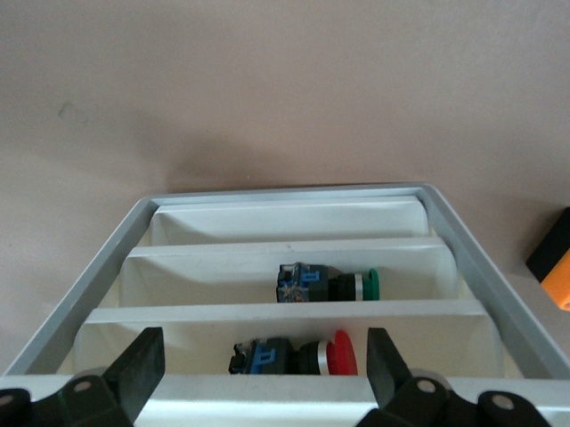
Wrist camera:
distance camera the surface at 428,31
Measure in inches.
Somewhere near 10.3 inches.
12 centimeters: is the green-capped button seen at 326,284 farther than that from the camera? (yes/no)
Yes
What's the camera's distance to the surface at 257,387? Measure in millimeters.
Looks like 155 millimeters.
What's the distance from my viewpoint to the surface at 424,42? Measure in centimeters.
Close to 26.6 centimeters.
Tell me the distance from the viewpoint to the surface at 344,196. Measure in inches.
Around 12.8 inches.
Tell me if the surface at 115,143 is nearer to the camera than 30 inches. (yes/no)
Yes
